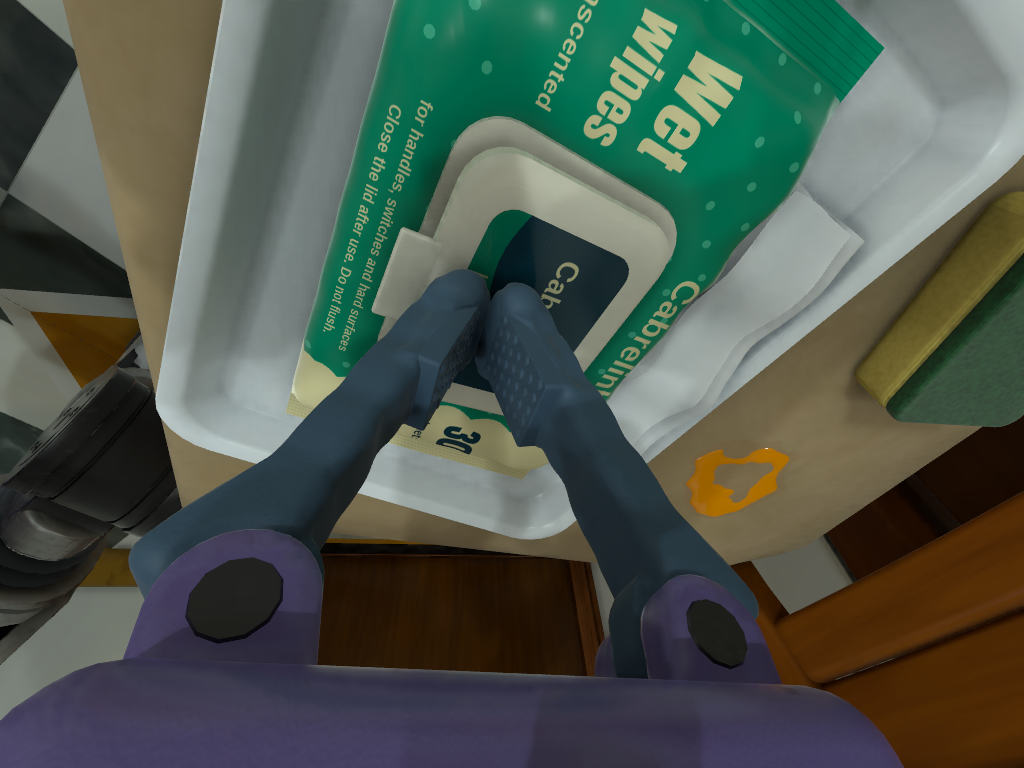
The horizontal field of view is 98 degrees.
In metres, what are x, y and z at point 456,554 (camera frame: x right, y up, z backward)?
(-0.148, -0.454, -1.185)

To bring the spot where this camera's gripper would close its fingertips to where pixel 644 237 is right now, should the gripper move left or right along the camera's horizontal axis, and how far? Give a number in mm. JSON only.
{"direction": "right", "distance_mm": 46}

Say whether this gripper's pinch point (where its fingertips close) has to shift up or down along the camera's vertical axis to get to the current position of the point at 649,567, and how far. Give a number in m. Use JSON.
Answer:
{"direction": "down", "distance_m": 0.052}

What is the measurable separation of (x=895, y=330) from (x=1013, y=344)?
0.121 feet

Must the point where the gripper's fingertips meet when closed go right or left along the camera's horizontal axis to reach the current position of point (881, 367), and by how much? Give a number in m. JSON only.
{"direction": "right", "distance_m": 0.183}

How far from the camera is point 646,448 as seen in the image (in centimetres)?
22.1

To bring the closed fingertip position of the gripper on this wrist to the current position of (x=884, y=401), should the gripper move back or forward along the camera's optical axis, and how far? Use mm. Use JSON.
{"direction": "forward", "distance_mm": 75}

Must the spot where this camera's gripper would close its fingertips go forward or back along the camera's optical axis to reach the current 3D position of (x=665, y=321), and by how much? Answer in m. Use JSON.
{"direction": "forward", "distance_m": 0.023}

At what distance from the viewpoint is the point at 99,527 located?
1.365 ft

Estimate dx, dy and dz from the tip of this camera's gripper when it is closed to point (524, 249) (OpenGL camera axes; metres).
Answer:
(0.012, 0.017, 0.012)

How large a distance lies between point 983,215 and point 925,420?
0.089 metres

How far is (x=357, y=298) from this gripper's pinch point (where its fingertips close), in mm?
43

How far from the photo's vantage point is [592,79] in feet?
0.355

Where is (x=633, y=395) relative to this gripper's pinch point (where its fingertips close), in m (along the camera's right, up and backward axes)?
(0.067, -0.026, -0.077)

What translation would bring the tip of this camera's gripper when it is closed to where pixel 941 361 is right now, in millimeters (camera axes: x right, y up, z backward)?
(186, -11, -50)

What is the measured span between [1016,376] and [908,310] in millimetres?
49

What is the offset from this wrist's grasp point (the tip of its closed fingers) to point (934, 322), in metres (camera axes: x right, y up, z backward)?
(0.187, 0.006, -0.054)

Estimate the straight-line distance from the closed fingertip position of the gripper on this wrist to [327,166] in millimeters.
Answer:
76

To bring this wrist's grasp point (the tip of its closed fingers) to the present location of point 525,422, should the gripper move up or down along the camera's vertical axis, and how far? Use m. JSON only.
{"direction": "down", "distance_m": 0.030}

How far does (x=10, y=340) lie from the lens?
0.690 meters
